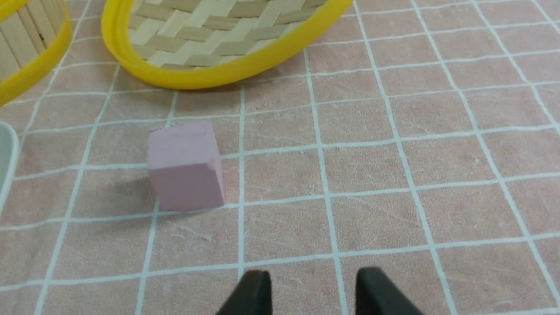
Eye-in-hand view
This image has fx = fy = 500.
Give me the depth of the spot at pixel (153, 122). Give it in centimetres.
That's 33.9 centimetres.

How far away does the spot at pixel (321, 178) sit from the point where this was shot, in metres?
The camera is 0.286 metres from the spot at pixel (321, 178).

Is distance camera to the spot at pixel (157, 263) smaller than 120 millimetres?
No

